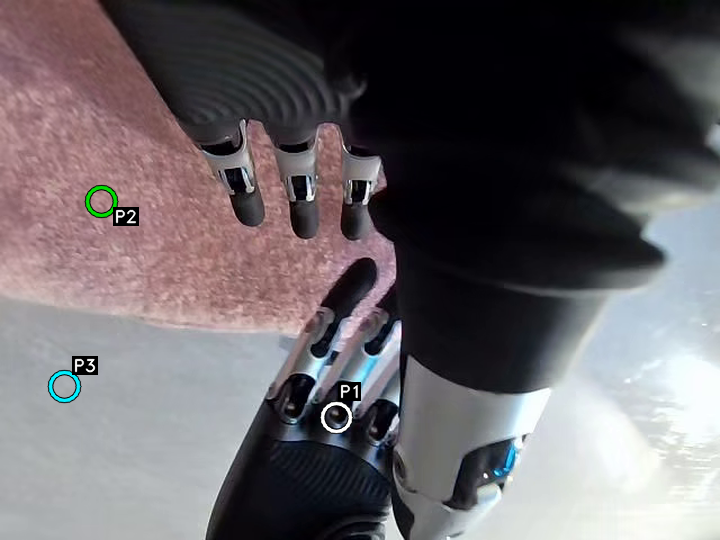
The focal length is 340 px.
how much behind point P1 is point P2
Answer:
9.2 centimetres.
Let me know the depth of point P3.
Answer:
33.4 centimetres.
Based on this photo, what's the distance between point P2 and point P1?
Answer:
21.5 centimetres.
